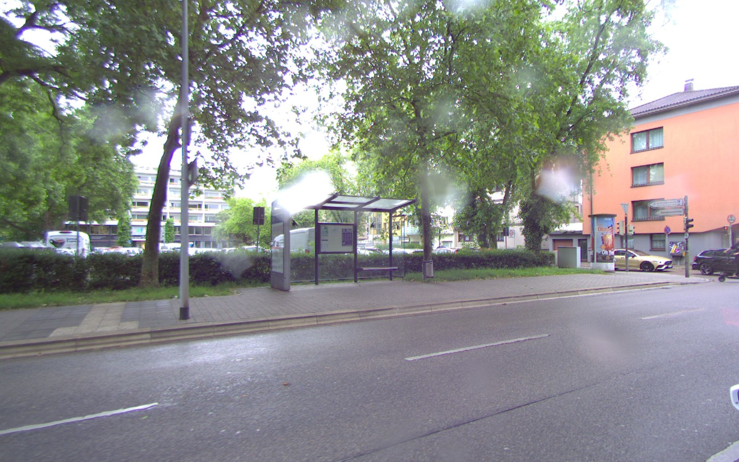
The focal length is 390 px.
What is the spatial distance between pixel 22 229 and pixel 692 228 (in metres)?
94.3

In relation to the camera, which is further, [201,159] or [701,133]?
[701,133]

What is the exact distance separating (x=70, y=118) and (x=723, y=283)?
3081 cm

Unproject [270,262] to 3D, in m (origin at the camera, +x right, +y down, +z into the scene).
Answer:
(-3.58, 1.10, 14.14)

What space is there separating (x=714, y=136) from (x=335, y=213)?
3547 cm

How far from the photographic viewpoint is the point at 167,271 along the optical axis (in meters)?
12.5

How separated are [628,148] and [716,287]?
78.6 ft

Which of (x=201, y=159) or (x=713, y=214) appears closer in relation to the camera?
(x=201, y=159)

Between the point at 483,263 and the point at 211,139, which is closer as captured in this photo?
the point at 211,139

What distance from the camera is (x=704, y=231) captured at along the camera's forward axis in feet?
93.7

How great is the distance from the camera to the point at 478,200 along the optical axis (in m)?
25.9

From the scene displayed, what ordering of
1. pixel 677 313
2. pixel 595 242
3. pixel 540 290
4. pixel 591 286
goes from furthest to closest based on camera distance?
1. pixel 595 242
2. pixel 591 286
3. pixel 540 290
4. pixel 677 313

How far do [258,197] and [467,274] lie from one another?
65.2m

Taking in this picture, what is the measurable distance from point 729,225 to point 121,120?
122 feet

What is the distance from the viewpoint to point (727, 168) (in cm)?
2734

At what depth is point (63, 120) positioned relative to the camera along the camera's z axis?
67.4 ft

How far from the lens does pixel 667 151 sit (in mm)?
30350

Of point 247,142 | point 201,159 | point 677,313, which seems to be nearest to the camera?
point 677,313

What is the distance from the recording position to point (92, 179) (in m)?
51.7

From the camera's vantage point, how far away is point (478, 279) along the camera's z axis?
13770 mm

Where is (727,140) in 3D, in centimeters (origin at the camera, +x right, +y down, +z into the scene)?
(2543, -621, 2735)

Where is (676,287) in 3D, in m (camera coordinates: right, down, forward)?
(10.56, 1.86, 13.21)

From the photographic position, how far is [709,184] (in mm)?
28181
